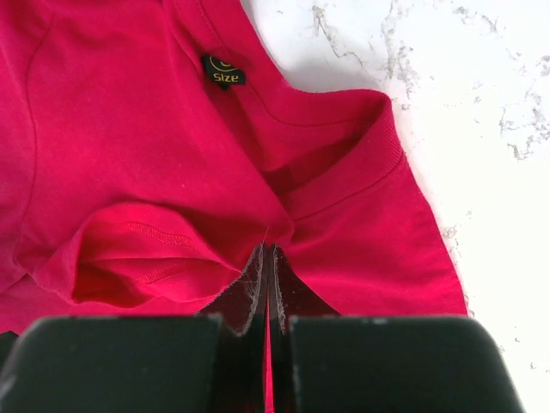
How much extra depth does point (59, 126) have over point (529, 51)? ~2.3 inches
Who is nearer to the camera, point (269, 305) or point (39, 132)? point (269, 305)
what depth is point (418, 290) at ~6.1 inches
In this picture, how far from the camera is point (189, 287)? ~7.1 inches
